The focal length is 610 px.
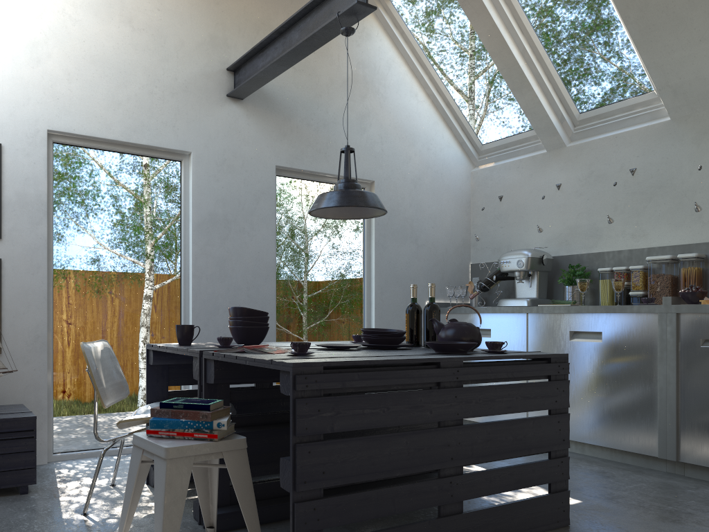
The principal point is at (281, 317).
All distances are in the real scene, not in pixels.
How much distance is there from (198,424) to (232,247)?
8.11 feet

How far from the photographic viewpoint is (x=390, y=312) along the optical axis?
17.3 ft

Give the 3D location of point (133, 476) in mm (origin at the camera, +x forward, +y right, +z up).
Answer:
(2273, -553, -597)

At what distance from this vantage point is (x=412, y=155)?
5.41 meters

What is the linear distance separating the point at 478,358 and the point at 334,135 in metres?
3.00

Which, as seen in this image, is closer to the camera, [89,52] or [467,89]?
[89,52]

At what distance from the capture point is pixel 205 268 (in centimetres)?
440

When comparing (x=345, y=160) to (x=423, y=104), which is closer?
(x=345, y=160)

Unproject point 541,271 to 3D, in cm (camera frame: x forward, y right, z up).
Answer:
(488, 212, 37)

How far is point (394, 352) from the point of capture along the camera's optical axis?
2811 millimetres

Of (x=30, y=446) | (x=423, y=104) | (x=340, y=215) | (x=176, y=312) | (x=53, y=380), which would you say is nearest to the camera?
(x=30, y=446)

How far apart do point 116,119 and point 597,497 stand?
12.1ft

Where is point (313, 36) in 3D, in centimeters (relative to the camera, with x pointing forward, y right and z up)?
(351, 21, 163)

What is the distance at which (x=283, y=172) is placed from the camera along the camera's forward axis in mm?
4797

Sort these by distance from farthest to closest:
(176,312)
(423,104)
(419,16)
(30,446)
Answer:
(423,104), (419,16), (176,312), (30,446)

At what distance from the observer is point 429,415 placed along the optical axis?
7.73 feet

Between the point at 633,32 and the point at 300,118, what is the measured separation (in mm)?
2329

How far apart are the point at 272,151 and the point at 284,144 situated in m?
0.13

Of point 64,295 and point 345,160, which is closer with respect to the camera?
point 345,160

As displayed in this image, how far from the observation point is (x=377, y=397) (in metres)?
2.22

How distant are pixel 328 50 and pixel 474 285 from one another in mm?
2437

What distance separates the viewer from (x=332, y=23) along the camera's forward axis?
3361mm

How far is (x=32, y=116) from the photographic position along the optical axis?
380 cm
